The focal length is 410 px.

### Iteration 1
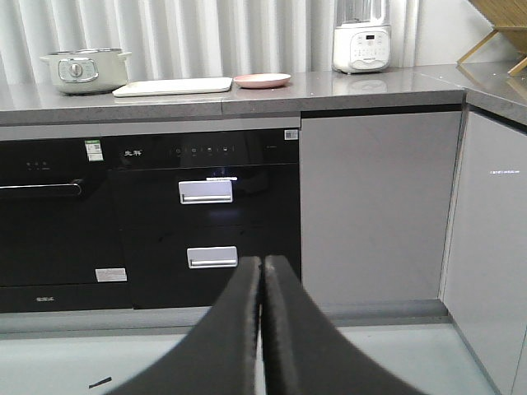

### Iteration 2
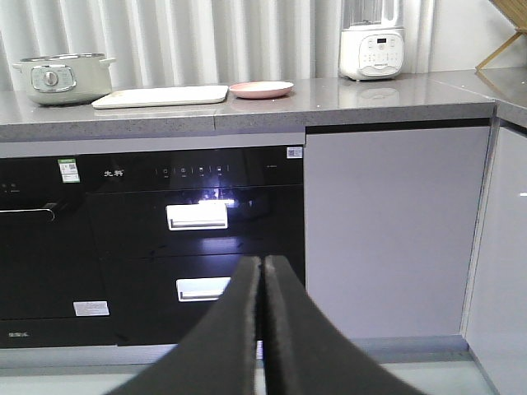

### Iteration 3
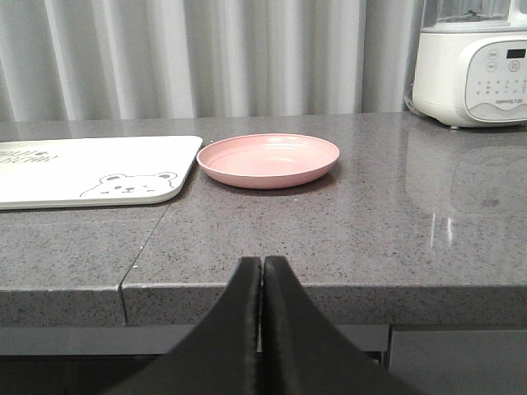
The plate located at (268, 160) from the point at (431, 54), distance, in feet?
distance from the plate located at (268, 160) to the point at (431, 54) is roughly 1.2 ft
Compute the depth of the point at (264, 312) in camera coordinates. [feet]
In camera coordinates, the point at (264, 312) has a depth of 0.3 ft.
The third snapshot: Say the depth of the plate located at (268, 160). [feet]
The plate located at (268, 160) lies at roughly 1.9 ft from the camera.
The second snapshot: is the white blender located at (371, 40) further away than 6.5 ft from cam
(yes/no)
no
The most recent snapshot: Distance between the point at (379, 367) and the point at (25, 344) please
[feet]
The vector from the point at (379, 367) to the point at (25, 344) has a length of 1.3 ft.
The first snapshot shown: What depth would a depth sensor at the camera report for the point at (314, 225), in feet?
The distance between the camera and the point at (314, 225) comes out to 4.3 ft.
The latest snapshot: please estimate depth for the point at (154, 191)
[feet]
Relative to the camera, the point at (154, 191) sits at a depth of 1.7 ft.
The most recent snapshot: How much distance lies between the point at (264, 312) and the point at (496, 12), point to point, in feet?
The distance of the point at (264, 312) from the point at (496, 12) is about 2.7 ft.
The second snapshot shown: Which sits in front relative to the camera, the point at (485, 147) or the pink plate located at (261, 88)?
Comparing the point at (485, 147) and the pink plate located at (261, 88), the smaller distance from the camera belongs to the point at (485, 147).
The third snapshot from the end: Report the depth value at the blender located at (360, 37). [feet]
The blender located at (360, 37) has a depth from the camera of 4.9 ft.
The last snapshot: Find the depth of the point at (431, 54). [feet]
The point at (431, 54) has a depth from the camera of 2.4 ft.
